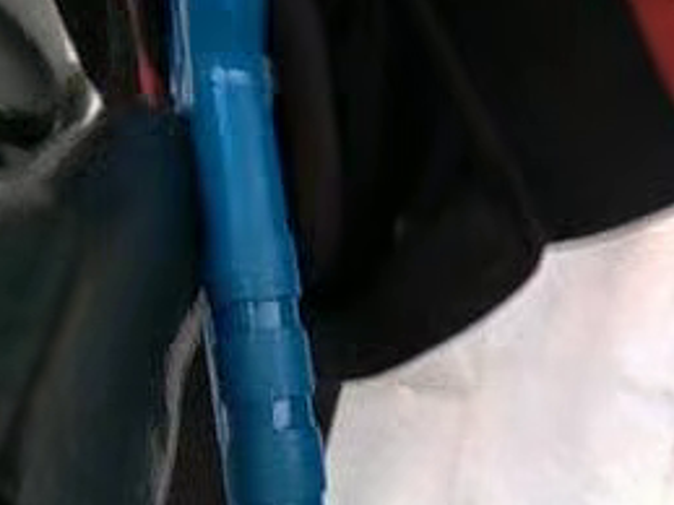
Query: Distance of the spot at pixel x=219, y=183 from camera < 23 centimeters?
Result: Yes.
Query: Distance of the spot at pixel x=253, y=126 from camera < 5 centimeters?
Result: No.
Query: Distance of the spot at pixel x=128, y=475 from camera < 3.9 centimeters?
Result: No.
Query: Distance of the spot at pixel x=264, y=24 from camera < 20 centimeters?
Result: Yes.
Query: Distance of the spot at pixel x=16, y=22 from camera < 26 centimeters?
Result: No.
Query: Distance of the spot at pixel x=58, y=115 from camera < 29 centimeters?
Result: No.
